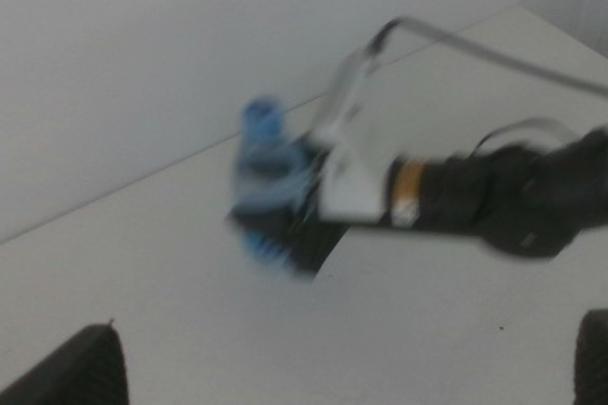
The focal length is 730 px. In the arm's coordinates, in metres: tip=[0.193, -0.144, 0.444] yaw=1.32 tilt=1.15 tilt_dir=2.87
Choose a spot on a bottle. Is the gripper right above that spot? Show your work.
Bottle: pixel (270, 168)
Spot straight below the gripper: below the image
Offset right in the image ≈ -0.040 m
Offset up in the image ≈ 0.327 m
Image right, in the arm's axes = (cos(yaw), sin(yaw)) = (cos(1.32), sin(1.32)) = (0.248, 0.969)
Image up, in the arm's axes = (-sin(yaw), cos(yaw)) = (-0.969, 0.248)
Move = offset right * image right + offset up * image up = -0.040 * (0.248, 0.969) + 0.327 * (-0.969, 0.248) = (-0.327, 0.042) m
Target = tip + move = (0.193, -0.144) + (-0.327, 0.042) = (-0.134, -0.102) m
Length of the move = sqrt((-0.327)^2 + 0.042^2) = 0.330 m
Lined up (within 0.02 m)? 0.330 >= 0.02, so no
